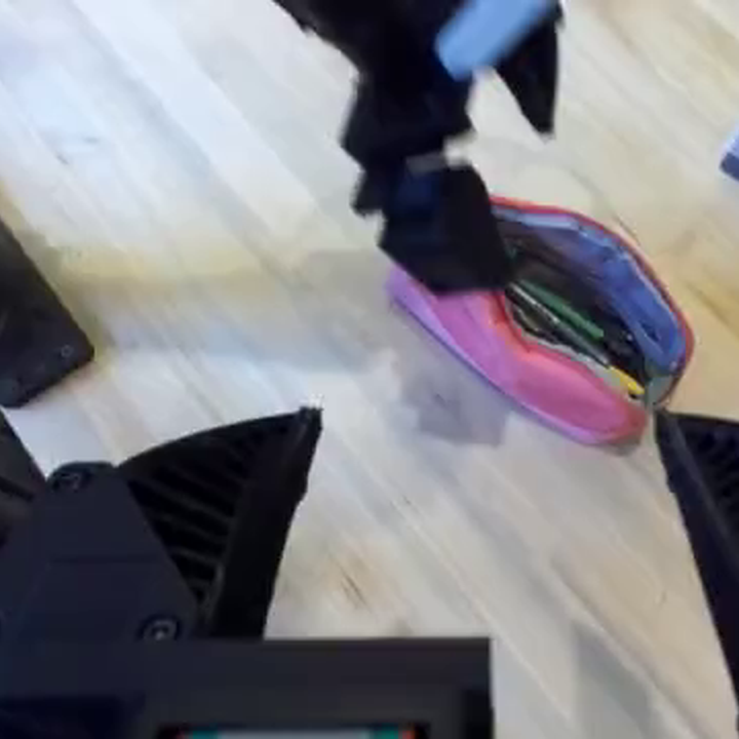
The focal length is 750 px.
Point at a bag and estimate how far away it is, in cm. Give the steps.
Location: (557, 370)
Endpoints: (492, 383), (612, 232)
Apparent size = √((612 - 492)² + (383 - 232)²) = 193 px
True size ≈ 13.0 cm
Distance from the camera = focal length × true size / apparent size = 750 × 13.0 / 193 = 50.5 cm
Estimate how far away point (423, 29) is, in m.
0.29
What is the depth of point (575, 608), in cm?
49.9
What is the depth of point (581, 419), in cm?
50.7
